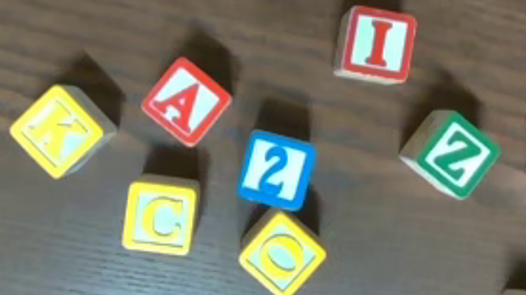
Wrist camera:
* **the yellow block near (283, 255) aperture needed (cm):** 3
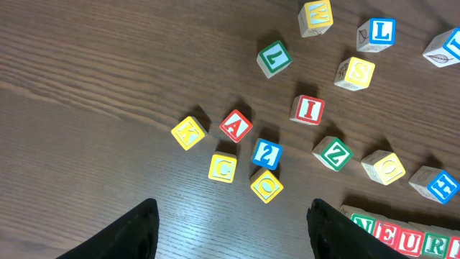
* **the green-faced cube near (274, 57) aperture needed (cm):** 4
